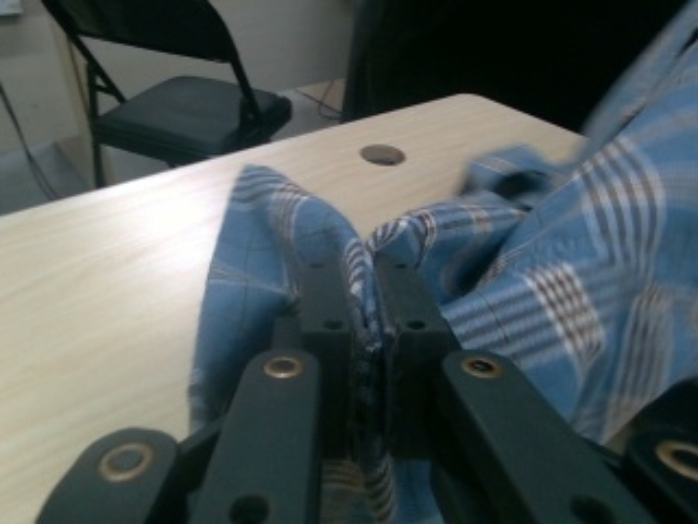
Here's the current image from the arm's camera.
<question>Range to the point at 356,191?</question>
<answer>The range from the camera to the point at 356,191 is 17.8 in.</answer>
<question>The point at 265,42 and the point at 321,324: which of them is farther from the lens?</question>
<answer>As for the point at 265,42 and the point at 321,324, the farther away is the point at 265,42.</answer>
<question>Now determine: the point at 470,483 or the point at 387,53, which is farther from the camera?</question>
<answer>Of the point at 470,483 and the point at 387,53, the more remote from the camera is the point at 387,53.</answer>
